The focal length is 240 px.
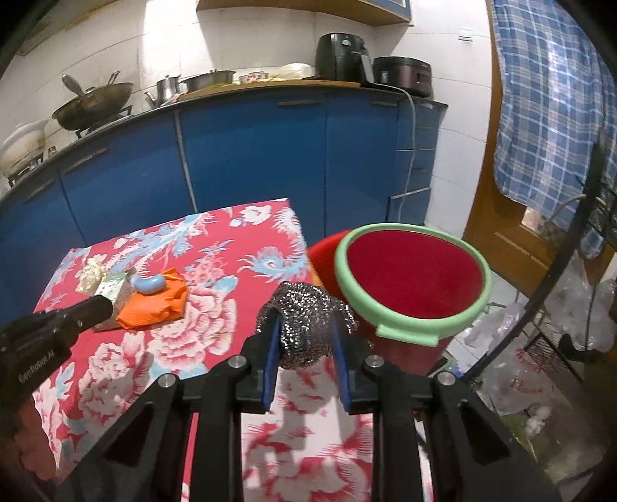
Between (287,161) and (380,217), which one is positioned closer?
(287,161)

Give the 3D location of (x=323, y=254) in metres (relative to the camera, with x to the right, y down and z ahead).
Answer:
(0.031, -0.005, 0.446)

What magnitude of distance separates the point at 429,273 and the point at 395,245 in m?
0.093

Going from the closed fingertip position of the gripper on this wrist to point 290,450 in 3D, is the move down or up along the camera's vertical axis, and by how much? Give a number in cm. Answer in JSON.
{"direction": "down", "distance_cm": 10.8}

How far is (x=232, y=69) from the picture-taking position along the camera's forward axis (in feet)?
2.651

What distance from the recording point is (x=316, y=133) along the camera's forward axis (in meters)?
0.706

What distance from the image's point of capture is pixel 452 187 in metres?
1.101

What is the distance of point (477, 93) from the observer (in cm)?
71.3

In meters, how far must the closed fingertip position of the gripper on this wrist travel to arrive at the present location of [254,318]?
0.123

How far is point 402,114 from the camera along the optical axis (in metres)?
0.830

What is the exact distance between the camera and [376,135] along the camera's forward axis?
0.828 metres

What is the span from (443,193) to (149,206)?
4.580ft

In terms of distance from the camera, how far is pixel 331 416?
0.506ft

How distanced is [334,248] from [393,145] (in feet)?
2.370

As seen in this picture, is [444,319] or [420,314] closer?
[444,319]

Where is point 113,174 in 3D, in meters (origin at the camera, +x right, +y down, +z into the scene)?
(-0.517, -0.220, 0.446)

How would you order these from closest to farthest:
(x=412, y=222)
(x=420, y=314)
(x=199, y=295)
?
1. (x=199, y=295)
2. (x=420, y=314)
3. (x=412, y=222)

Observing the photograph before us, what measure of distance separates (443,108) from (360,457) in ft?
4.601

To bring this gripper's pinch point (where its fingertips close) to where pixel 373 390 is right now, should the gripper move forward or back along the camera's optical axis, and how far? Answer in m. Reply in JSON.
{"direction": "back", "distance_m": 0.065}

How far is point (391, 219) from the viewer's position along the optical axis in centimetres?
115.6

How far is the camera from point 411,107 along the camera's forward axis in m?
0.828

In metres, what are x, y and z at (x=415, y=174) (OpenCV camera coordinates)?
(0.561, -0.427, 1.081)

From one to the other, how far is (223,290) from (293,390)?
0.488 ft

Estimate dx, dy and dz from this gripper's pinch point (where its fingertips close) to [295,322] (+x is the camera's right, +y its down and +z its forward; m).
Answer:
(-0.007, -0.003, -0.011)

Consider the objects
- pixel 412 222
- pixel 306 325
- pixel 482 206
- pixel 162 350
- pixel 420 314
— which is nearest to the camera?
pixel 306 325

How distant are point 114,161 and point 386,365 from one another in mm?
703
